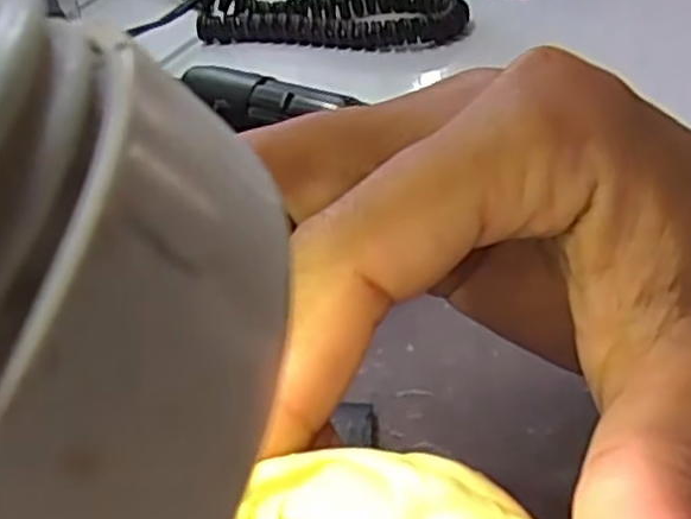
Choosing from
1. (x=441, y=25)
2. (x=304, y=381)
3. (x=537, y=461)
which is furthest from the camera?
(x=441, y=25)

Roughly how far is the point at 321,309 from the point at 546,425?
0.355ft

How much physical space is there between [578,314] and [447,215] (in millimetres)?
31

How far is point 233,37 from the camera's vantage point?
17.40 inches

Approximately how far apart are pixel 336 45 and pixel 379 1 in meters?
0.059

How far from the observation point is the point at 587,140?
4.81 inches

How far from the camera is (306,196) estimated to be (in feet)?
0.441

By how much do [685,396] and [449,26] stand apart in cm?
34.5

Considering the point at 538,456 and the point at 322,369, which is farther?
the point at 538,456

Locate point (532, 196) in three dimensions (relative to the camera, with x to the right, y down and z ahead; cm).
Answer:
(2.8, -0.9, 12.2)

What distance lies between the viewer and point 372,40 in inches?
16.52

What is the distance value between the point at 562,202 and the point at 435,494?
49mm

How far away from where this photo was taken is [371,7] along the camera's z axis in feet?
1.540

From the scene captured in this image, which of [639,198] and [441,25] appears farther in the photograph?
[441,25]

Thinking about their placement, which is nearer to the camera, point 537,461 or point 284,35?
point 537,461

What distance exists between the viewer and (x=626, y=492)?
0.090 m

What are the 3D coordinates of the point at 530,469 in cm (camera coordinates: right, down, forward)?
(4.3, 4.9, 19.1)

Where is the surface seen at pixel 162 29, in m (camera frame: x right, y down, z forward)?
(-0.095, -0.120, 0.426)

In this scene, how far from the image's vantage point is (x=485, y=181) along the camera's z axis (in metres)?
0.120

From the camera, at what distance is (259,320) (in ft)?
0.441

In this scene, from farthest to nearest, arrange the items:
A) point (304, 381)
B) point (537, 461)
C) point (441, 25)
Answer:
point (441, 25), point (537, 461), point (304, 381)

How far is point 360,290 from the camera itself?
11.5cm

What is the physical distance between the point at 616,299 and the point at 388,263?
38 millimetres
